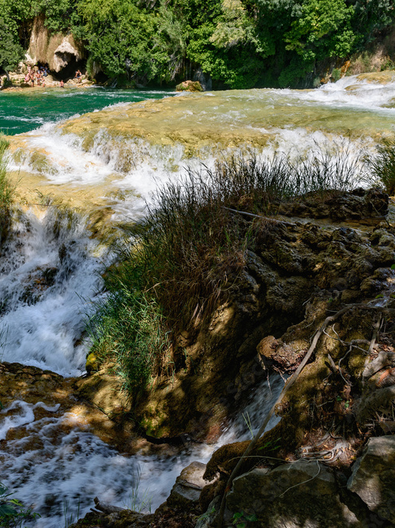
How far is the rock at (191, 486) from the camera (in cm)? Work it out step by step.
Endpoints: (203, 463), (170, 506)
Actual span ≈ 28.3 cm
Apparent span = √((203 − 170)² + (506 − 463)²) = 54 px
Focal length ≈ 410 px
Distance from the camera = focal length × actual span / apparent span = 410 × 28.3 / 54 = 214.9 cm
